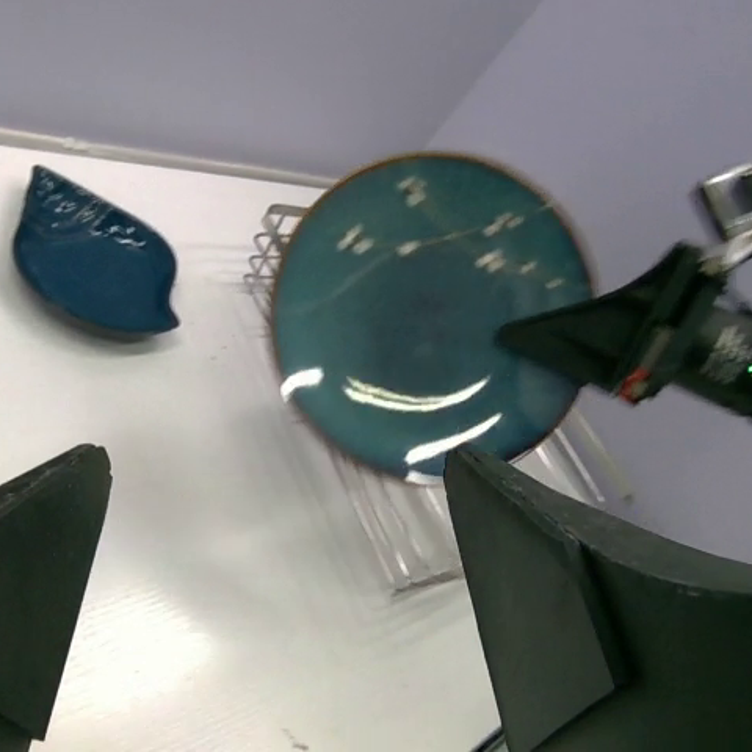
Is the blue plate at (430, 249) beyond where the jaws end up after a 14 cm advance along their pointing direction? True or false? True.
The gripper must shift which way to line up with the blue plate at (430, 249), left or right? Right.
